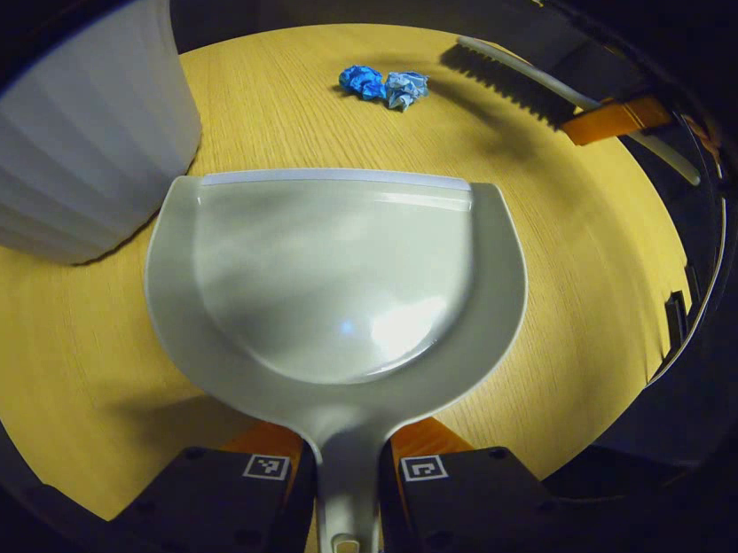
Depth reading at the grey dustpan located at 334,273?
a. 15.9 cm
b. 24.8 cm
a.

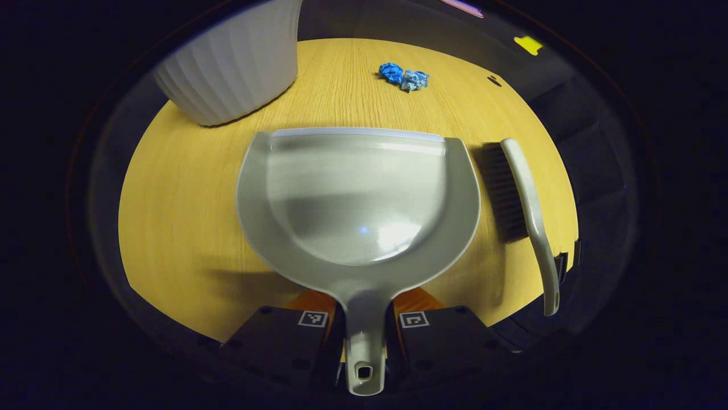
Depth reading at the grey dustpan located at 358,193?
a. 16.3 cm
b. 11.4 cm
a.

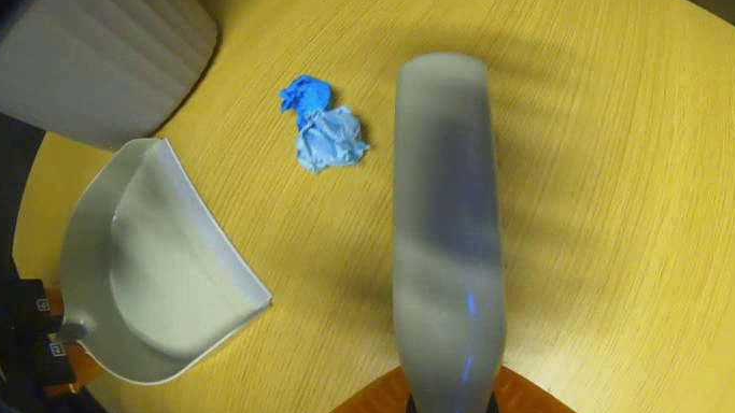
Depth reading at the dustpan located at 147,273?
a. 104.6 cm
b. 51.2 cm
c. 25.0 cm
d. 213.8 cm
c.

